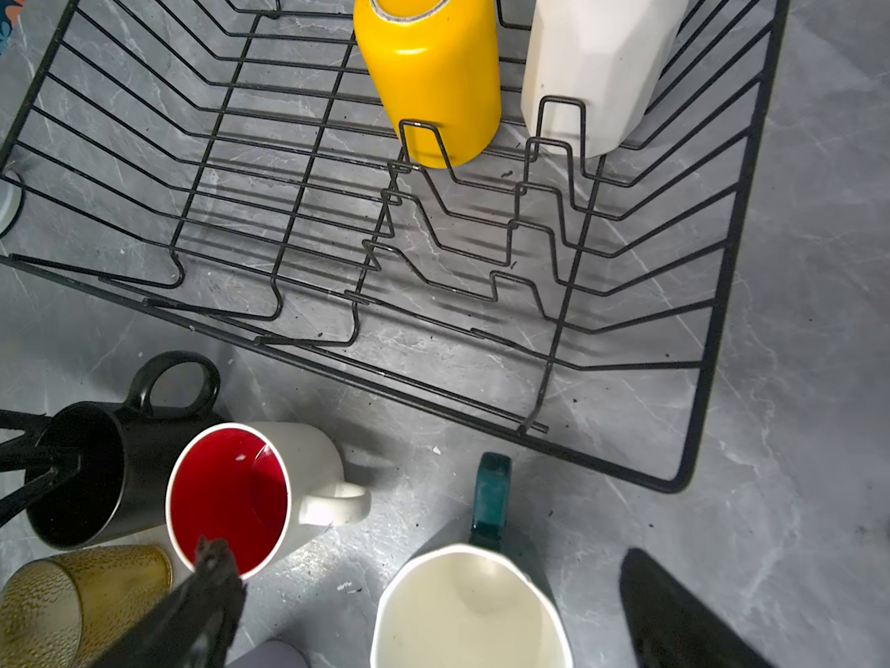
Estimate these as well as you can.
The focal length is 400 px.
Question: Say whether the arm needs to shift left or right to align with the white mug at (260, 491).
Answer: The white mug at (260, 491) lies to the gripper's left.

Question: distance gripper fingertips→the dish rack at (351, 237)?
Answer: The distance separating the dish rack at (351, 237) from the fingertips is 11.1 in.

Question: Please report the distance between the lens and the white mug at (260, 491).
Answer: Looking through the camera, the white mug at (260, 491) is about 11.9 in away.

Question: how far do the fingers have to go forward to get to the black mug at (130, 437)
Answer: Along the tool axis, the black mug at (130, 437) sits beyond the tool tip by 5.2 in.

Question: What's the sideways correction so the jaws line up with the black mug at (130, 437)?
Answer: Relative to the jaws, the side-to-side position of the black mug at (130, 437) is 7.0 in left.

